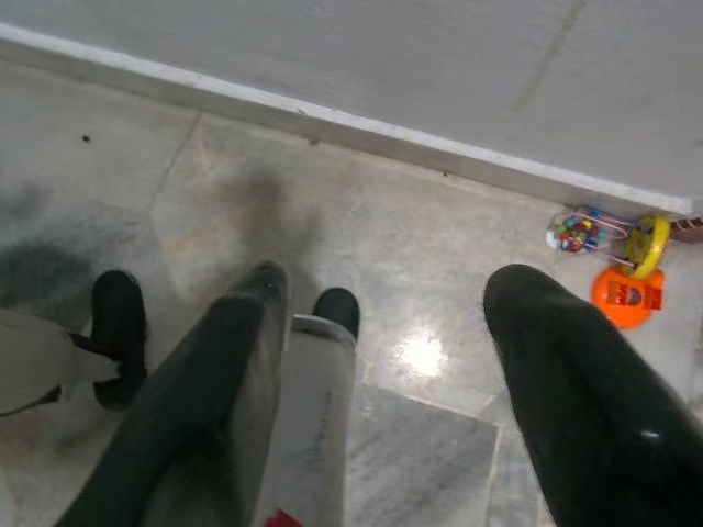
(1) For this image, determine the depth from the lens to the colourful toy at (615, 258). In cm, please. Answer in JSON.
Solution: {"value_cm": 63.5}
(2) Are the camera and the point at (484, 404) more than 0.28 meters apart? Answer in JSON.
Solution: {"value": true}
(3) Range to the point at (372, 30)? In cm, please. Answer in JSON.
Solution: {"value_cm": 39.2}
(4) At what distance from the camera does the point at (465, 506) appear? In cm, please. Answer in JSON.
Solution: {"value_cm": 61.8}
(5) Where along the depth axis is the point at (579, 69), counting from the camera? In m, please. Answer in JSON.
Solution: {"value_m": 0.371}
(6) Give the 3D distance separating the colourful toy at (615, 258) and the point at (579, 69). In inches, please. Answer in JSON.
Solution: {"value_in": 14.2}
